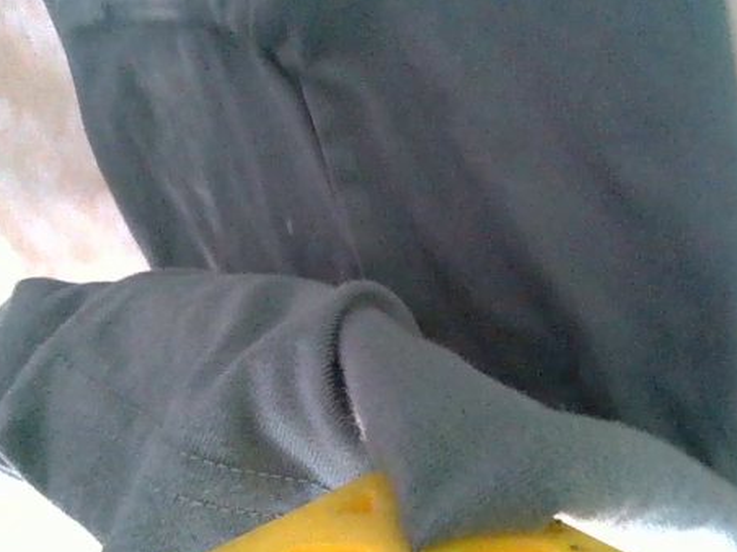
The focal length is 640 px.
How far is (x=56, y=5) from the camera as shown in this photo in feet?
0.87

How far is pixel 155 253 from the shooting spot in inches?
11.43

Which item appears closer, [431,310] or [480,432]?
[480,432]

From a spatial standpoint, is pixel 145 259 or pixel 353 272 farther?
pixel 145 259

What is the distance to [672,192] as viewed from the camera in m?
0.16

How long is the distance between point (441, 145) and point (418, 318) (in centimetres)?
6.1

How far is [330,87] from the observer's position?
0.21m

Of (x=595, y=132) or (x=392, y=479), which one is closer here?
(x=392, y=479)

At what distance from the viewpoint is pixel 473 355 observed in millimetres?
216

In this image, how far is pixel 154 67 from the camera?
9.78 inches

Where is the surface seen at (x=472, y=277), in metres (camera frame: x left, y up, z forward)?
(-0.034, 0.000, 0.207)

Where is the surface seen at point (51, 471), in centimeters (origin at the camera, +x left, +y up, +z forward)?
(7.9, -4.9, 16.6)

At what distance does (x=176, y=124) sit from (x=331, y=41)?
8.3cm

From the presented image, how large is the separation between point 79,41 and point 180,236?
8.8 centimetres

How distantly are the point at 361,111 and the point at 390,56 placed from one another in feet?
0.07

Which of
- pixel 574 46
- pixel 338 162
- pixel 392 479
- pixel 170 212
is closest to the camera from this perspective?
pixel 392 479

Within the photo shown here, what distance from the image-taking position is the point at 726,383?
0.567 ft

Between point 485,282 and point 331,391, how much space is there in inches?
3.99

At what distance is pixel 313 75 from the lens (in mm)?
210

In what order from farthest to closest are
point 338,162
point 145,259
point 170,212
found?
point 145,259, point 170,212, point 338,162

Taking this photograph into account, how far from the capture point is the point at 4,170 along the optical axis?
1.104 ft

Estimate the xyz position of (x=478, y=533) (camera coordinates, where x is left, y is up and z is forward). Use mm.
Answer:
(-13, -29, 72)

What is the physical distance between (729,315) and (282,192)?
153 mm
